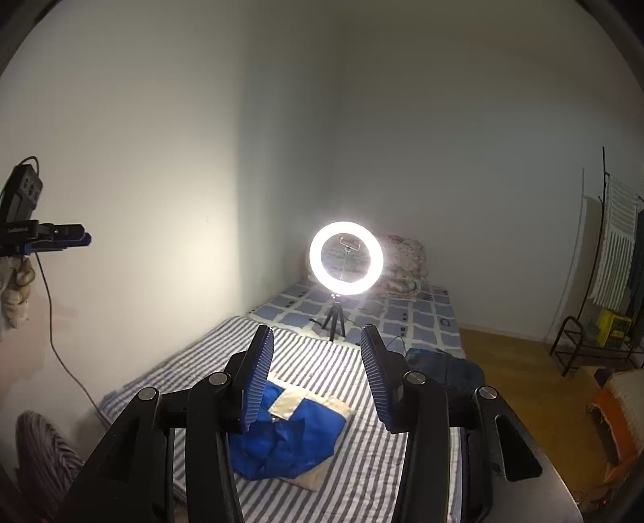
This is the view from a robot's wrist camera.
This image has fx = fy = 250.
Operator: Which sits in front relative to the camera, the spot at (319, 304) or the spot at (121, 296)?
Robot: The spot at (121, 296)
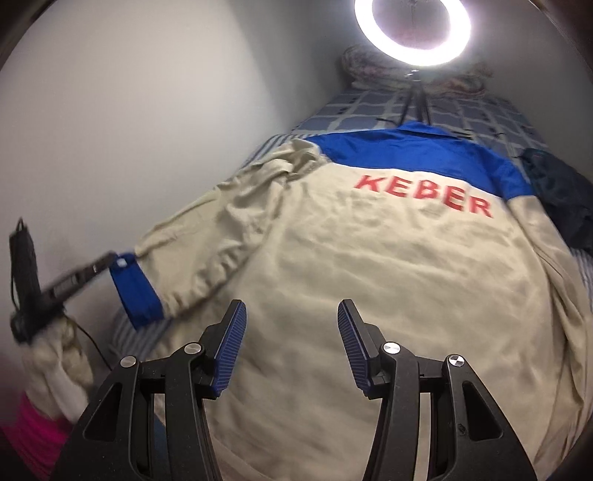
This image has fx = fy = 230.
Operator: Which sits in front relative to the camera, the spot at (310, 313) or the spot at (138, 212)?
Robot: The spot at (310, 313)
